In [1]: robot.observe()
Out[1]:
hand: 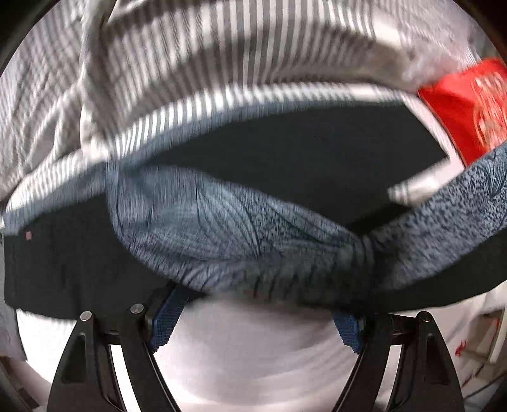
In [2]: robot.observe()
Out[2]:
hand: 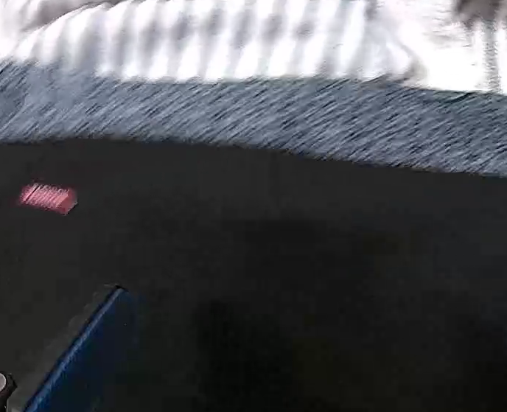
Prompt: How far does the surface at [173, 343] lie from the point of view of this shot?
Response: I'd say 14.8cm.

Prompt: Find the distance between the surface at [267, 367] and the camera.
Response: The depth is 14.2cm.

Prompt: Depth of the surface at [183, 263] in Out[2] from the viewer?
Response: It's 15.9cm away.

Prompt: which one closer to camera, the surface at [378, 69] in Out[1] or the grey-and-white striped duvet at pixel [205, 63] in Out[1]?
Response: It's the grey-and-white striped duvet at pixel [205, 63] in Out[1].

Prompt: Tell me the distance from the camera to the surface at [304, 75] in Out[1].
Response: The surface at [304, 75] in Out[1] sits about 22.0cm away.

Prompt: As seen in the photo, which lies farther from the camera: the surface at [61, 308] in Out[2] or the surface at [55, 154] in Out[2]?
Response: The surface at [55, 154] in Out[2] lies farther out.

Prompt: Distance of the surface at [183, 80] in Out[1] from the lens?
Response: Somewhere near 19.8cm.

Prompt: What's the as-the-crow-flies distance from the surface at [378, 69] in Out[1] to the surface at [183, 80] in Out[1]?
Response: That's roughly 30.9cm.

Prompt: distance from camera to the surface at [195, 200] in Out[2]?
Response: I'd estimate 16.8cm.

